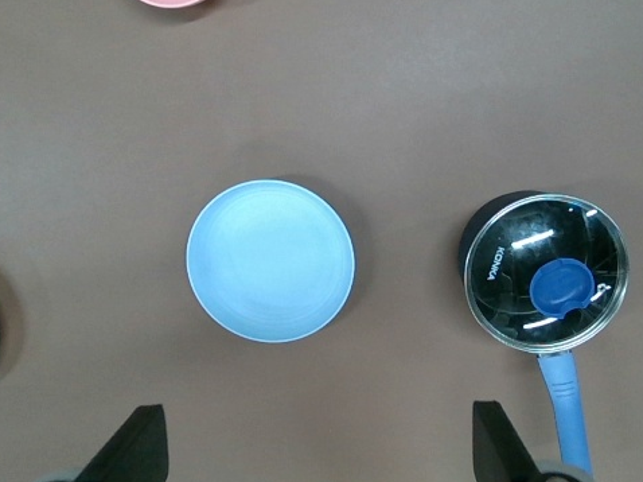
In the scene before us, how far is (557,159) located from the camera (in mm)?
583

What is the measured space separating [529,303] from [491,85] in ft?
0.808

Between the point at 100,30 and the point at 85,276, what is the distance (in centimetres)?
29.7

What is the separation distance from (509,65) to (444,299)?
0.931ft

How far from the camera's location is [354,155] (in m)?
0.607

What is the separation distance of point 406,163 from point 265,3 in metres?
0.241

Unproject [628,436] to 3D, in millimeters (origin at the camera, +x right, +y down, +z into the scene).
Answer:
(393, 251, 645)

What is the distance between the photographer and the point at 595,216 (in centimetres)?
50.6

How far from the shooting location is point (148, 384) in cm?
69.3

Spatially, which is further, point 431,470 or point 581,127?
point 431,470

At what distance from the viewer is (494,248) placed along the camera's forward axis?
1.718ft

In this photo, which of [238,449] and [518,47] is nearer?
[518,47]

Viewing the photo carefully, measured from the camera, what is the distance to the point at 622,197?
0.585 m

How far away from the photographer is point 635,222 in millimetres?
589

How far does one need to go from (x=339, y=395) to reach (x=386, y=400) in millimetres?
60

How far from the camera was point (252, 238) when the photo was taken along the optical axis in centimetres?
63.9

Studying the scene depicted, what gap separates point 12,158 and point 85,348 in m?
0.251

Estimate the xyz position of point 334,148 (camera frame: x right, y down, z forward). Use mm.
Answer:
(16, -108, 608)

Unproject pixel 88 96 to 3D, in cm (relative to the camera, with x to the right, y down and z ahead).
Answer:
(-27.4, -17.0, 62.2)

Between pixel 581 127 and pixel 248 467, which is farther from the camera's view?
pixel 248 467

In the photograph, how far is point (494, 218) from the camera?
0.518m
